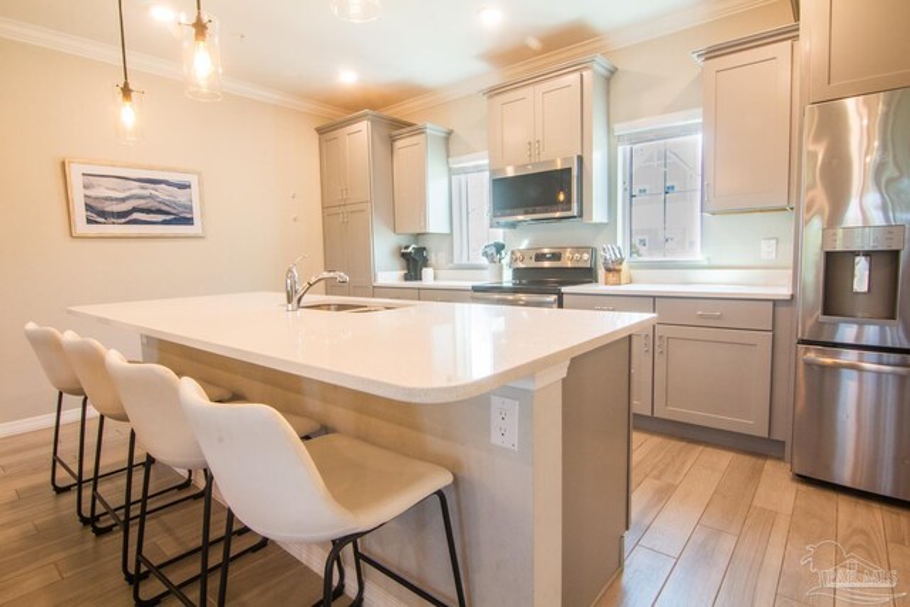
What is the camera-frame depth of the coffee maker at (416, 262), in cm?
480.1
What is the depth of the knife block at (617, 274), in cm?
349.4
